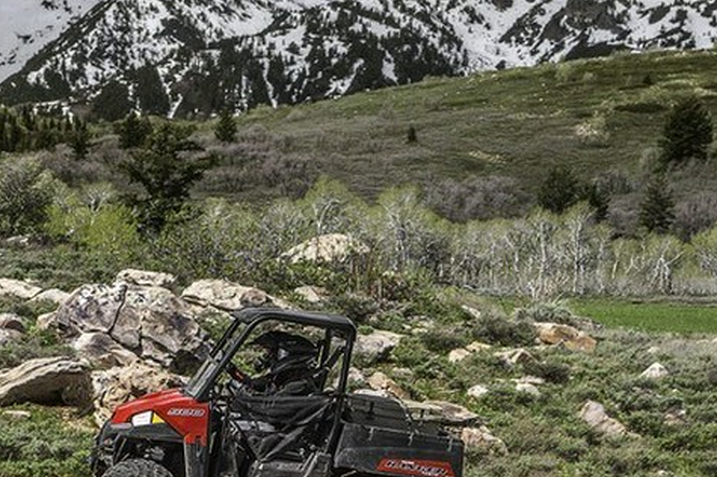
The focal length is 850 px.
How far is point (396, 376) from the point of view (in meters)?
19.2

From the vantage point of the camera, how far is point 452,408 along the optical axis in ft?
53.9

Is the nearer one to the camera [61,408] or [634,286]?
[61,408]

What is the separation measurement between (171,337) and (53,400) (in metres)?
3.93

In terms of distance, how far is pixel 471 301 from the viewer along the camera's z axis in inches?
1253

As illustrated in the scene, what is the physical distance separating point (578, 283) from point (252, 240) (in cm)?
4314

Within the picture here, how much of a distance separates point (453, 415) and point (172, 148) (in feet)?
123

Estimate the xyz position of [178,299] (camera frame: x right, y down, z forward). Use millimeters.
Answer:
(-4485, 1538, 21283)

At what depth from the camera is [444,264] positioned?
6650 cm

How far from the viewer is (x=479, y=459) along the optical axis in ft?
46.0

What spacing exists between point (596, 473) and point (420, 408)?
10.2 feet

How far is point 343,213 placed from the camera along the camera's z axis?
5870 centimetres

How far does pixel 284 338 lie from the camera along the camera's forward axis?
875 cm

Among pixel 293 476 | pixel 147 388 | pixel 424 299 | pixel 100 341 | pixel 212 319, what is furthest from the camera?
pixel 424 299

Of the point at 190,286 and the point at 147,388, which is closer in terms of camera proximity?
the point at 147,388

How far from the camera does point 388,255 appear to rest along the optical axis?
162 ft

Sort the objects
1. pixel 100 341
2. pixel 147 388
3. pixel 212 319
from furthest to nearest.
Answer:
pixel 212 319, pixel 100 341, pixel 147 388

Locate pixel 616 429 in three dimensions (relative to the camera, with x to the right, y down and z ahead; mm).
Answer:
(5161, 3823, 16842)

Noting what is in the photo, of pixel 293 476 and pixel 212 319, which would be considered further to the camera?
pixel 212 319

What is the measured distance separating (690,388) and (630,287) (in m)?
51.7

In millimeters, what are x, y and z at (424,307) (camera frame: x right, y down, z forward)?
(2247, 2330, 28598)

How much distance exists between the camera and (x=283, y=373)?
8750mm

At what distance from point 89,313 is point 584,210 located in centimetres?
6461
